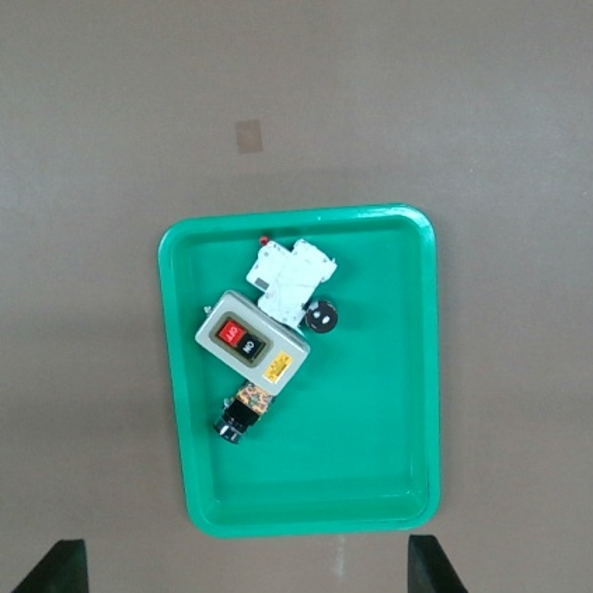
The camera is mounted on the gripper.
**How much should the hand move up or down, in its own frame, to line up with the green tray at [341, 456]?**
Move the gripper 9.5cm down.

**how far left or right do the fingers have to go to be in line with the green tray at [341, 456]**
That's 7.0cm right.

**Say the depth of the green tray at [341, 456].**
Its depth is about 58.0cm.

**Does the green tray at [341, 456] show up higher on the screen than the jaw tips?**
Yes.

